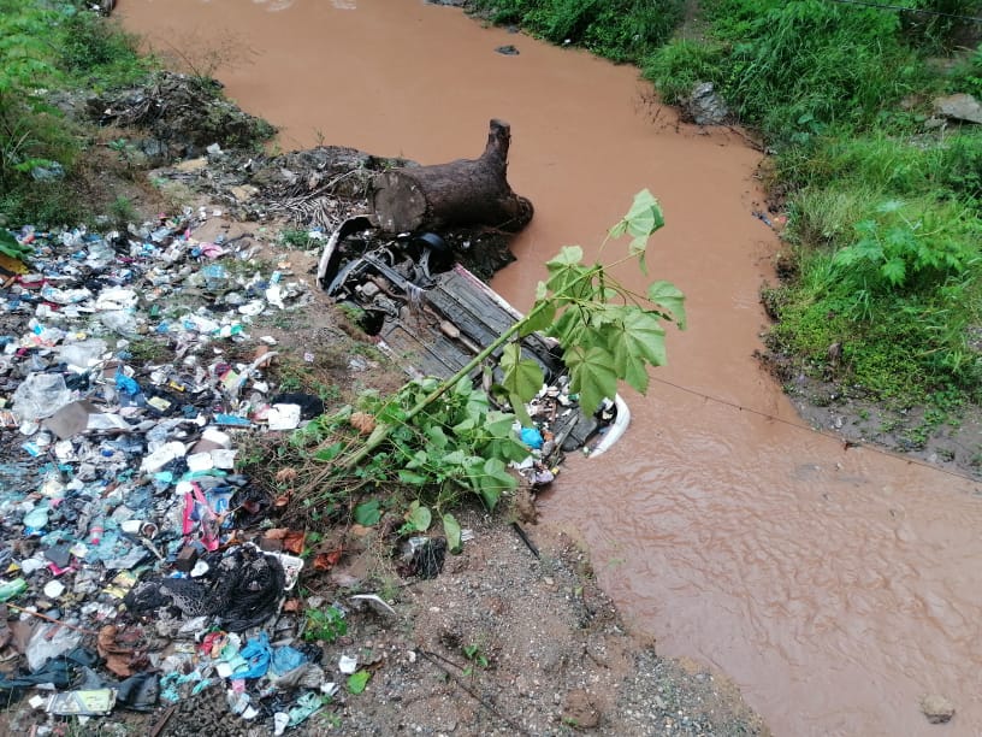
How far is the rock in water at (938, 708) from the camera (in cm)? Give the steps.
Opposite edges: (921, 710), (955, 710)
Physical size ≈ 18.3 cm
Size in the image = 955 − 921 = 34 px
Focal length ≈ 640 px
Depth = focal length × physical size ÷ size in the image = 640 × 18.3 ÷ 34 = 344.5 cm
